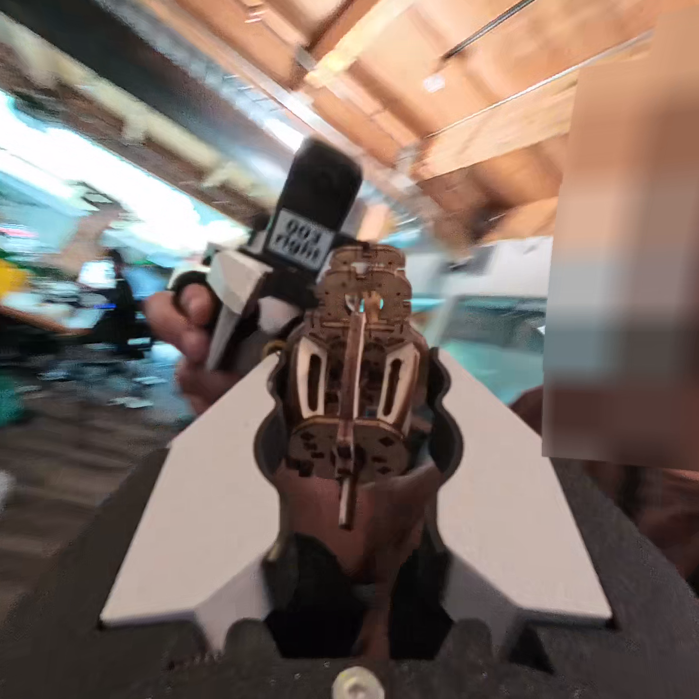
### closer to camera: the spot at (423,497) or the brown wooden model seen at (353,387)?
The brown wooden model seen at (353,387) is closest.

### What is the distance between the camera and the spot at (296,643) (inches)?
12.0 inches, roughly.

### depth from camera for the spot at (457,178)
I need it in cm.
The depth is 457.5 centimeters.

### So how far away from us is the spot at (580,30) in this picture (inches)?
Close to 111.6 inches.

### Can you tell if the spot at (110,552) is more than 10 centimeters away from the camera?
no

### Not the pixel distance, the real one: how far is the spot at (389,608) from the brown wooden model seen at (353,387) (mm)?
About 286 millimeters, straight-line.

